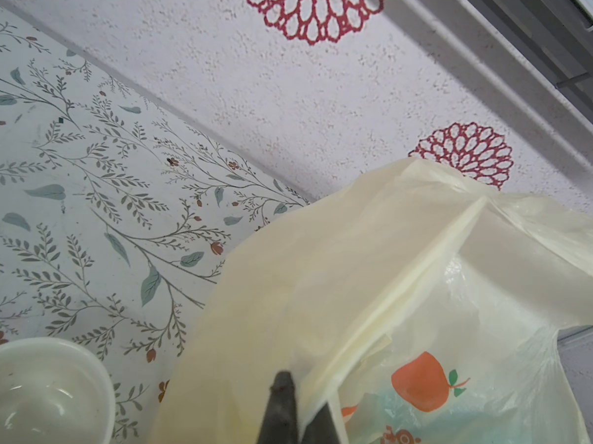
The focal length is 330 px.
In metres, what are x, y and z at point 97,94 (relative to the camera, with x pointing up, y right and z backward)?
(0.156, -0.257, -0.425)

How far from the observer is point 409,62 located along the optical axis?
1.432 ft

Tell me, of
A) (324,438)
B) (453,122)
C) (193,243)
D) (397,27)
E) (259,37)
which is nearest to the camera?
(324,438)

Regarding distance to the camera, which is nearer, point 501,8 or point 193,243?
point 501,8

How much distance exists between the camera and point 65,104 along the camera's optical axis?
39.0 centimetres

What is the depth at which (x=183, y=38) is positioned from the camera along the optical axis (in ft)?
1.485

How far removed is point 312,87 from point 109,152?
27.9 cm

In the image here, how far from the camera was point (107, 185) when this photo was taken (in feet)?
1.190

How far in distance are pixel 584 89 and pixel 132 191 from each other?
1.591 ft

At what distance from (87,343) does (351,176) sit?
1.392ft

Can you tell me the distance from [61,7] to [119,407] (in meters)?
0.485

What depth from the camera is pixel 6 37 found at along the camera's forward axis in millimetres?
395

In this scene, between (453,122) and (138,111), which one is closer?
(138,111)

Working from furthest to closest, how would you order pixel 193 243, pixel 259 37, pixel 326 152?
pixel 326 152
pixel 259 37
pixel 193 243

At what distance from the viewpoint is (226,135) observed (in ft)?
1.767

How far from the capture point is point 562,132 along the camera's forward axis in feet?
1.519

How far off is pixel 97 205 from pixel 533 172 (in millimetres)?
604

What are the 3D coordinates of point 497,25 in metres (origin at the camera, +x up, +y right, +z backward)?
(0.181, 0.197, -0.309)

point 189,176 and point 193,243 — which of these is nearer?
point 193,243

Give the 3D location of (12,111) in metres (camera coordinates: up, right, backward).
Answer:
(0.111, -0.301, -0.350)

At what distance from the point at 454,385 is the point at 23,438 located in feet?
0.959

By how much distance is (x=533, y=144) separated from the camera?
48.3cm

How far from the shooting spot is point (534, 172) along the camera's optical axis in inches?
20.07
